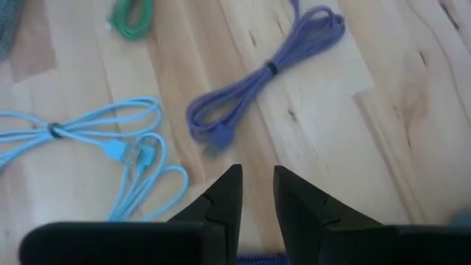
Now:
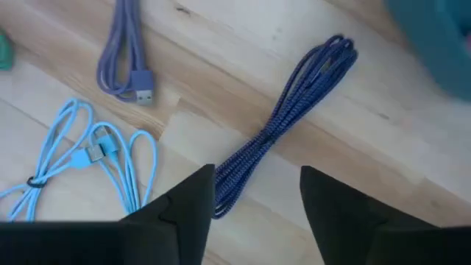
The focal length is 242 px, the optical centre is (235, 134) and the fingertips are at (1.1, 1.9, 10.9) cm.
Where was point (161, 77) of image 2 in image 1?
[236, 144]
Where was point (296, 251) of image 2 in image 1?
out of view
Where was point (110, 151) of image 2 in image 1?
[143, 163]
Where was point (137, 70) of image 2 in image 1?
[226, 126]
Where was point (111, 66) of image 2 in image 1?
[208, 106]
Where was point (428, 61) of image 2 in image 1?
out of view
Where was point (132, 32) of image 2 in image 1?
[247, 97]
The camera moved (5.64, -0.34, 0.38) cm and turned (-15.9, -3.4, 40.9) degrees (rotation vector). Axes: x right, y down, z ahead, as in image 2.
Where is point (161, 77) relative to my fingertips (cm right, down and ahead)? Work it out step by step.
Same point in image 1: (236, 144)
Lens distortion: small
Without the rotation = (236, 144) rotated by (15.9, 3.4, -40.9) degrees = (232, 73)
Parallax in x = 232 - 161 = 71 px
Pixels from centre = 232 - 235 = -3 px
Depth = (focal length * move right - pixels from centre * move ahead) / parallax = (242 * 5.64 - (-3) * 0.38) / 71 = (1364.88 - (-1.14)) / 71 = 1366.02 / 71 = 19.2 cm
Right of the camera = (x - centre x) * depth / focal length = (161 - 235) * 19.2 / 242 = -5.9 cm
Down from the camera = (y - centre y) * depth / focal length = (77 - 134) * 19.2 / 242 = -4.5 cm
Offset = (right, down, depth) - fingertips = (-5.9, -4.5, 19.2) - (1.1, 1.9, 10.9) = (-7.0, -6.4, 8.3) cm
Between the fingers? no
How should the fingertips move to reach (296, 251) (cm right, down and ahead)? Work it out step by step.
Same point in image 1: out of view, so can't triangulate
Estimated depth: about 18.6 cm
Right of the camera: about 4.8 cm
Down from the camera: about 9.1 cm
Offset = (right, down, depth) - fingertips = (4.8, 9.1, 18.6) - (1.1, 1.9, 10.9) = (3.7, 7.2, 7.7) cm
Between the fingers? no
